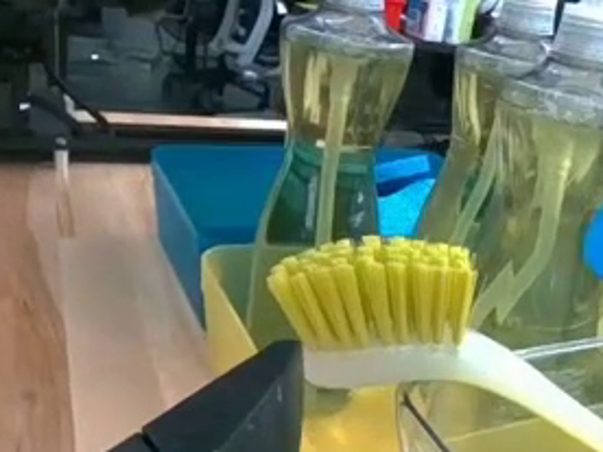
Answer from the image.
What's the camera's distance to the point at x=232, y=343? roughly 35.3cm
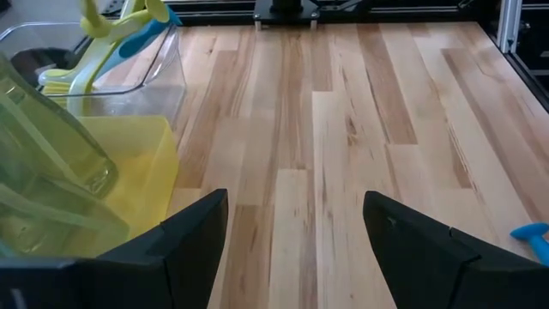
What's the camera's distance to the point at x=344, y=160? roughly 34.4cm
